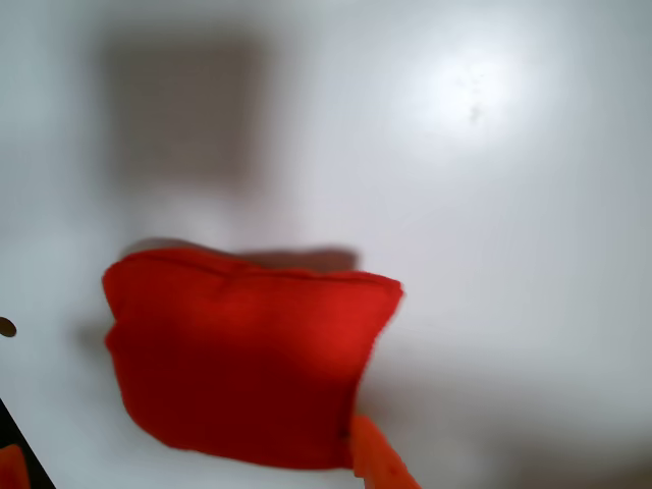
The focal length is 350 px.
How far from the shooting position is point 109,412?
6.04 inches

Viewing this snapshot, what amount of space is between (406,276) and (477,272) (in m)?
0.02

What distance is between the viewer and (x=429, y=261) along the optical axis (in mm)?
116

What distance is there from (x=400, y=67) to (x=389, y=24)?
0.41 inches

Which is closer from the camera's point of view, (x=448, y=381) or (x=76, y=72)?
(x=76, y=72)

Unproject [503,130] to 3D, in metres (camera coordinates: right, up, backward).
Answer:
(0.050, 0.033, -0.099)

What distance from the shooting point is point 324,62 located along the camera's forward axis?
94 millimetres

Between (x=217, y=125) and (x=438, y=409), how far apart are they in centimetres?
13.2

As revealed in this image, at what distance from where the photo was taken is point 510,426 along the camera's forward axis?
14.5 centimetres

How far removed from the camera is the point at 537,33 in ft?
0.29

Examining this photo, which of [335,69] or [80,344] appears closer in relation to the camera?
[335,69]

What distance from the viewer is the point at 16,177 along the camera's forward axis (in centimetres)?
11.0

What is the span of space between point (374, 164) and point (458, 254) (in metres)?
0.04

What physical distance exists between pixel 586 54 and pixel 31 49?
0.487ft

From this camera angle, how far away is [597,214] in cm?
10.7

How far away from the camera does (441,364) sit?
0.436ft

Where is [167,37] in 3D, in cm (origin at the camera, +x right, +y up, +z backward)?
(-4.1, 5.6, -9.3)

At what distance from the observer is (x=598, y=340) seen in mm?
126

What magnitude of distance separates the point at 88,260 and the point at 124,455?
0.342 feet

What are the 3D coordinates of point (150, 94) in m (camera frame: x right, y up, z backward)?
(-0.048, 0.043, -0.099)
